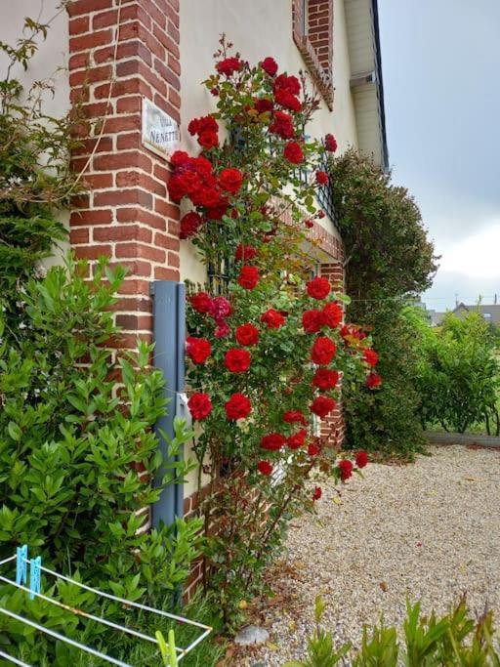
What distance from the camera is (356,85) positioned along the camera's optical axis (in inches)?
278

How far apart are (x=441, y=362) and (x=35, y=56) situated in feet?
20.9

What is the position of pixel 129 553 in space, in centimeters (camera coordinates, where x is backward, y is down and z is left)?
(-202, 94, 51)

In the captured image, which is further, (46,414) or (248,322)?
(248,322)

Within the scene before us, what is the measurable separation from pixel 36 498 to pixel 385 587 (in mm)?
2281

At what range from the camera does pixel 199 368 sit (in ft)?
7.98

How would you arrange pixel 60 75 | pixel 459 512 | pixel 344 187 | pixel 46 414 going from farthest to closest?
pixel 344 187 → pixel 459 512 → pixel 60 75 → pixel 46 414

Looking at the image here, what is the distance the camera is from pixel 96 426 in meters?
2.03

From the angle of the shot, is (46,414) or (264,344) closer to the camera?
(46,414)

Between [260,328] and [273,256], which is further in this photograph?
[273,256]

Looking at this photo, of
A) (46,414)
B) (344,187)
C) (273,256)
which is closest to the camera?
(46,414)

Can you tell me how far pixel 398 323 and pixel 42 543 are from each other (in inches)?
213

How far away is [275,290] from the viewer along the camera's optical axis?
8.76ft

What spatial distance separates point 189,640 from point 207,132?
2.44m

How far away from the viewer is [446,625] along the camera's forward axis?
1146 mm

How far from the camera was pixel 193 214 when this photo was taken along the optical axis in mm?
2439

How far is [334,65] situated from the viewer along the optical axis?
6.07 meters

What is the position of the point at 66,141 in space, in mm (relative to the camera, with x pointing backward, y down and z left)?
(-2186, -889, 847)

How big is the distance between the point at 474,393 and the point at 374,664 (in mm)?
6404

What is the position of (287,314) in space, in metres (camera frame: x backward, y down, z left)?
(-2.52, -0.10, -0.20)

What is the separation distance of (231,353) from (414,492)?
11.5ft

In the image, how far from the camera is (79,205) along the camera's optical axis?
90.0 inches

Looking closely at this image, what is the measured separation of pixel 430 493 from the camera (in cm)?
472
